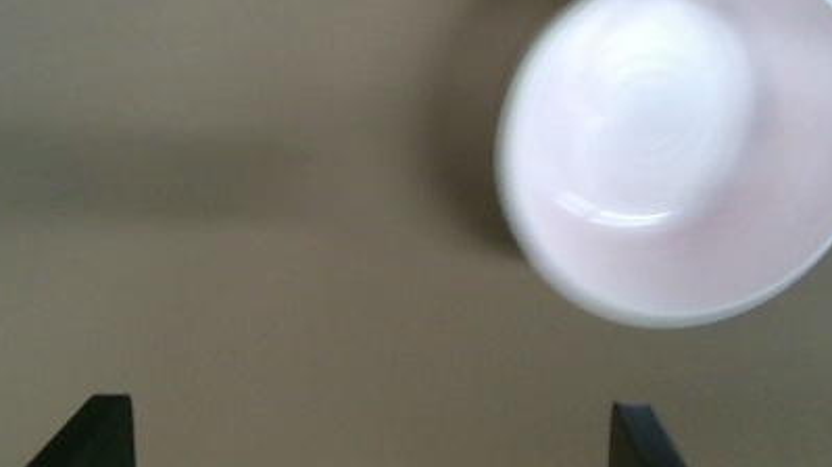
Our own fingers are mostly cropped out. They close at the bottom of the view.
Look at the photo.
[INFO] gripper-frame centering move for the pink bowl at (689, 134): 103 millimetres right, 54 millimetres up
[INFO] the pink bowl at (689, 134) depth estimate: 283 millimetres
